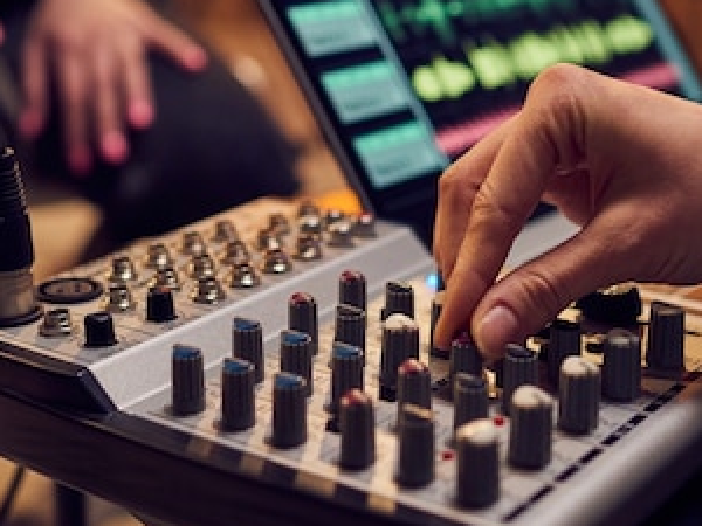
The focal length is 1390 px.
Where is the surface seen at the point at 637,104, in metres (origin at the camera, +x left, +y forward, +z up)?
(-0.11, 0.52, 0.06)

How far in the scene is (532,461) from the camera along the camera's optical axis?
454 mm

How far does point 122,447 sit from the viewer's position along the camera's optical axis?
0.50 metres

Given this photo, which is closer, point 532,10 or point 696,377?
point 696,377

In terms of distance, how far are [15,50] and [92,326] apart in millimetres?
610

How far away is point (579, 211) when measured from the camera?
0.60 meters

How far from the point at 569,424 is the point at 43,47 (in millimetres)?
684

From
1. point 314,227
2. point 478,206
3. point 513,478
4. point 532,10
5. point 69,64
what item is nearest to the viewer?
point 513,478

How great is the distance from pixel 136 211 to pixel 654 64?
1.28ft

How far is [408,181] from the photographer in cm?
72

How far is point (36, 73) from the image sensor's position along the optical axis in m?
1.03

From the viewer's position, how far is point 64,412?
517mm

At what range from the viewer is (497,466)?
44cm

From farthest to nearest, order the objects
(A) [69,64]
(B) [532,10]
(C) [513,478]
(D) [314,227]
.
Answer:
(A) [69,64] → (B) [532,10] → (D) [314,227] → (C) [513,478]

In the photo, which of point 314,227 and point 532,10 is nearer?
point 314,227

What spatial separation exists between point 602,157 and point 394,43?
0.83 feet

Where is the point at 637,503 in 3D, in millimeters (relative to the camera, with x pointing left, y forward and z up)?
(-96, 467, -80)

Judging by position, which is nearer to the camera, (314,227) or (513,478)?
(513,478)

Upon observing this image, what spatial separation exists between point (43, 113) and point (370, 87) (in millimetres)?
388

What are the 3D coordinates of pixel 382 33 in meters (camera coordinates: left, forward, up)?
(-0.02, 0.75, 0.12)

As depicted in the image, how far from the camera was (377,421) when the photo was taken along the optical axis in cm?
49

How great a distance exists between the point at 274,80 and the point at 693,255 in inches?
118

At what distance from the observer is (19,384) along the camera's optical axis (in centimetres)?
53
